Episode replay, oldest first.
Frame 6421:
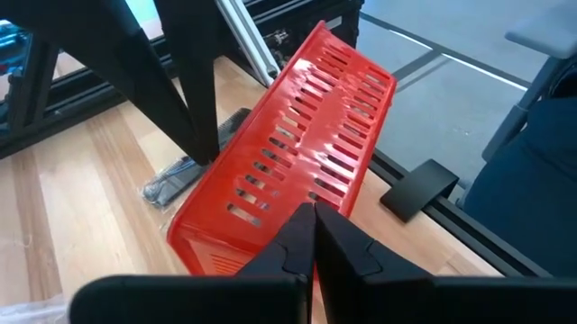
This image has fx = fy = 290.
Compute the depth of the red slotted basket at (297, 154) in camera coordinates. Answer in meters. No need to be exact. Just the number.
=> 0.13
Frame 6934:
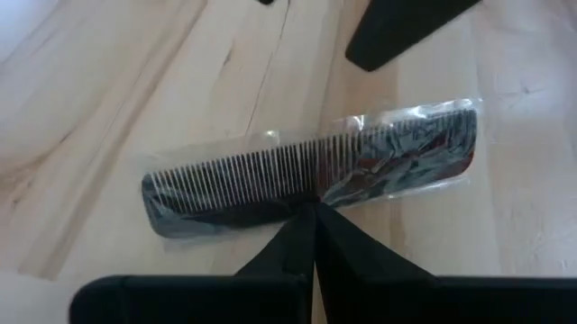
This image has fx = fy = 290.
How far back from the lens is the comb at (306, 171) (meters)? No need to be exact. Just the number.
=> 0.11
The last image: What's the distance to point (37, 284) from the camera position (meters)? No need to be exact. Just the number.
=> 0.09
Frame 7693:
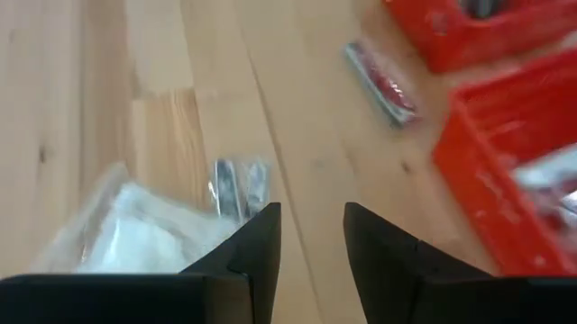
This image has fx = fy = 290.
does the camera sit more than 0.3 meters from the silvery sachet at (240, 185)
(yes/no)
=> No
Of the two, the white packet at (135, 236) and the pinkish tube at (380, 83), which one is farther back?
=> pinkish tube
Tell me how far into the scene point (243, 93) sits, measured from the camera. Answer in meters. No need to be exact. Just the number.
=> 0.21
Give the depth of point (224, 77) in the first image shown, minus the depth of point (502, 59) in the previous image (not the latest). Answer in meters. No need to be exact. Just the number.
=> 0.18
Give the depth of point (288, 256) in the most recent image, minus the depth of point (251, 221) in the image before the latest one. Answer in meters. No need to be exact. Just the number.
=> 0.06
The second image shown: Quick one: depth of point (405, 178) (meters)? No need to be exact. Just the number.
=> 0.11
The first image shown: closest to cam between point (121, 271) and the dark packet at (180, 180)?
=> point (121, 271)
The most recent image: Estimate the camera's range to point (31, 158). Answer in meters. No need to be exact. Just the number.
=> 0.18
